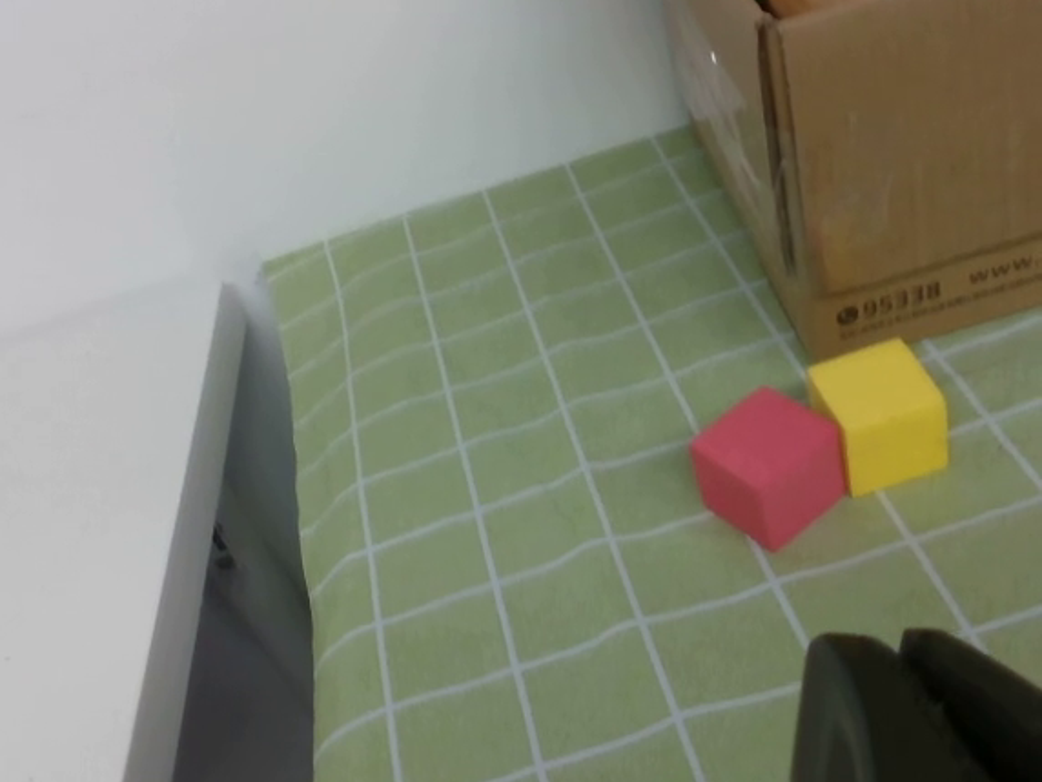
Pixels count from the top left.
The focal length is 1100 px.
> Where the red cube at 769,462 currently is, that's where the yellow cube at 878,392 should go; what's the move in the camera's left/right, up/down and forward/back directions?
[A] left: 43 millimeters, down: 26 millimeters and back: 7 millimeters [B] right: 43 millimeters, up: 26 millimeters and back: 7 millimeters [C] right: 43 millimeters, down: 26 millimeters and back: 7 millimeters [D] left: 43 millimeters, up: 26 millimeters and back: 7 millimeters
A
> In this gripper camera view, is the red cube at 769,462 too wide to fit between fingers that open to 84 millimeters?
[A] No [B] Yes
A
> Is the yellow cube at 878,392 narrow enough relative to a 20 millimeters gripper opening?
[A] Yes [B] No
B
